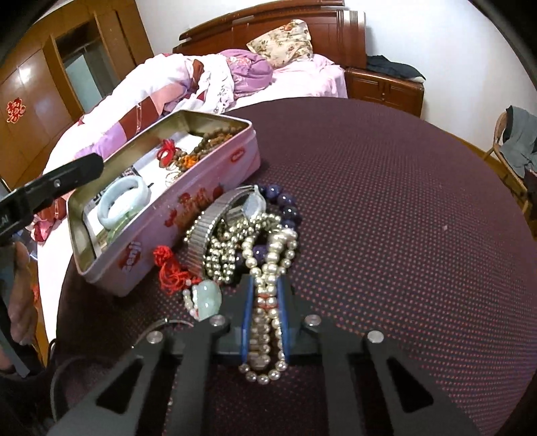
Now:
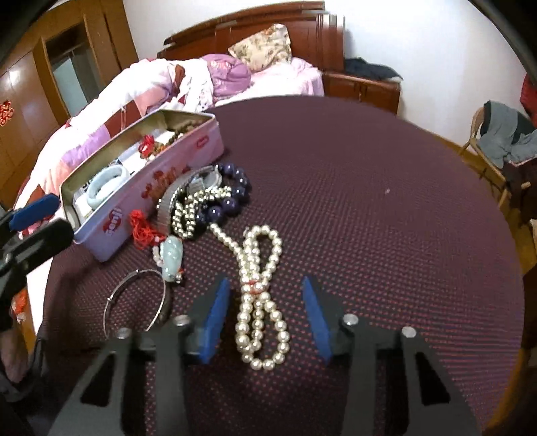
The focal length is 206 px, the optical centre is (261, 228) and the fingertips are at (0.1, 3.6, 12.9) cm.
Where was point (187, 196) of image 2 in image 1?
[224, 230]
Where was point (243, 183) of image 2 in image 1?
[292, 215]
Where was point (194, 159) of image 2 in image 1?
[228, 176]
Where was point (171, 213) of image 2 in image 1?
[205, 252]
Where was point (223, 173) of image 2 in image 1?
[265, 197]
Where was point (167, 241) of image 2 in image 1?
[201, 287]
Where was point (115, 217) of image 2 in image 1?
[134, 251]
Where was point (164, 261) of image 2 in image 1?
[199, 311]
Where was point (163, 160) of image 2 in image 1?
[191, 179]
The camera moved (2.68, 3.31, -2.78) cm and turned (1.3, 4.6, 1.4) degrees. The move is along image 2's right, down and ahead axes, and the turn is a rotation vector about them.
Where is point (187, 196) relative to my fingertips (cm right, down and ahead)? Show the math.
Same point in image 1: (224, 230)
Lens distortion: small
With the camera's turn undone = (224, 230) rotated by (-1.3, -4.6, -1.4) degrees = (207, 236)
Disparity in y = 236 - 196 = 40 px
Pixels from centre = 236 - 228 = 8 px
Depth = (focal length · move down - pixels from centre · move ahead) / disparity = (206 · 3.31 - 8 · (-2.78)) / 40 = (681.86 - (-22.24)) / 40 = 704.1 / 40 = 17.6 cm
Right of the camera ≈ -6.7 cm
Down from the camera ≈ -3.0 cm
Offset = (right, down, depth) - fingertips = (-6.7, -3.0, 17.6) - (0.1, 3.6, 12.9) = (-6.8, -6.6, 4.7) cm
Is that point where the fingertips would close? no
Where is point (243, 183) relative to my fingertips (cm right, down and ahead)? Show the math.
Same point in image 1: (292, 215)
Lens distortion: small
With the camera's turn undone = (292, 215) rotated by (-1.3, -4.6, -1.4) degrees = (275, 219)
Disparity in y = 219 - 183 = 36 px
Pixels from centre = 219 - 228 = -9 px
Depth = (focal length · move down - pixels from centre · move ahead) / disparity = (206 · 3.31 - (-9) · (-2.78)) / 36 = (681.86 - 25.02) / 36 = 656.84 / 36 = 18.2 cm
Right of the camera ≈ -1.7 cm
Down from the camera ≈ -4.1 cm
Offset = (right, down, depth) - fingertips = (-1.7, -4.1, 18.2) - (0.1, 3.6, 12.9) = (-1.8, -7.7, 5.3) cm
Is that point where the fingertips would close? no
